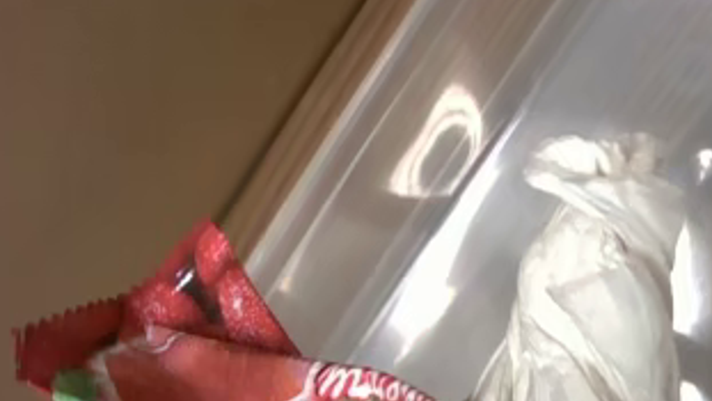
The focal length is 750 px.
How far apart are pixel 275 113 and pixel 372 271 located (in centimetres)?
10.4

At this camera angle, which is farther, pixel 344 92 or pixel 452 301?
pixel 344 92

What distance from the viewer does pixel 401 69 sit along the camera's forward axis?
0.255m

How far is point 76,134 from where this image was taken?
1.000 feet

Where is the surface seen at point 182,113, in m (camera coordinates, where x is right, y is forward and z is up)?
(-0.072, 0.337, 0.037)

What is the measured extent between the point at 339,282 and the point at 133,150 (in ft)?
0.339

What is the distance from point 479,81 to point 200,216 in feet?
0.553

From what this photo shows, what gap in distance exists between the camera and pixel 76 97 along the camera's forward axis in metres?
0.295

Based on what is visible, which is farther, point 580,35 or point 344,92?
point 344,92

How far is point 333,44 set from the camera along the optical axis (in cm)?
38.5

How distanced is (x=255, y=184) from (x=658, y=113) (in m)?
0.207

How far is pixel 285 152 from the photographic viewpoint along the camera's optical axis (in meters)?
0.393

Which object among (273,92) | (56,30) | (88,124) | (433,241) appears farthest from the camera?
(273,92)

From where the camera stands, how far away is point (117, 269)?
14.59 inches

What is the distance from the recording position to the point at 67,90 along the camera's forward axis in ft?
0.952

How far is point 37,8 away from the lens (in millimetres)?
263

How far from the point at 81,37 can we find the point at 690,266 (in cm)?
24.3

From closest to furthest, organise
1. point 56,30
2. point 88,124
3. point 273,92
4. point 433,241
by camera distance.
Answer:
point 56,30 < point 88,124 < point 433,241 < point 273,92

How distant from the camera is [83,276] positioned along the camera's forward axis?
1.172 ft

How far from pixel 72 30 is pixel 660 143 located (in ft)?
0.737

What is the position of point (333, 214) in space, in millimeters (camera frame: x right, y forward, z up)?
(-7, 274, -5)

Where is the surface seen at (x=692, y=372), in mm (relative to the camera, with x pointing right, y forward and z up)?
(134, 276, -68)

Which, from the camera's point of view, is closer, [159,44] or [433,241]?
[159,44]
